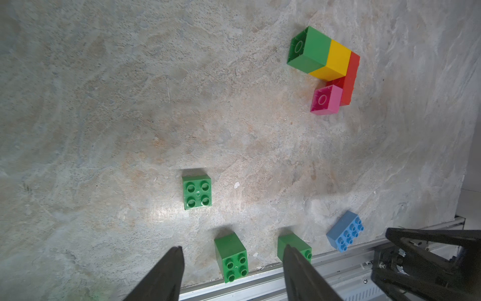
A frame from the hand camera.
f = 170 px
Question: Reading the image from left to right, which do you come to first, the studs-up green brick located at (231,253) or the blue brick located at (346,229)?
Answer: The studs-up green brick.

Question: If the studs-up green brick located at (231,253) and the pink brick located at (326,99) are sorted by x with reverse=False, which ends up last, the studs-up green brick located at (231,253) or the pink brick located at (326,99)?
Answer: The pink brick.

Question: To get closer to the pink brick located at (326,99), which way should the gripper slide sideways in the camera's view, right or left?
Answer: Right.

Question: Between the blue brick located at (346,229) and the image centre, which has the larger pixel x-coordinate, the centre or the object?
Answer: The object.

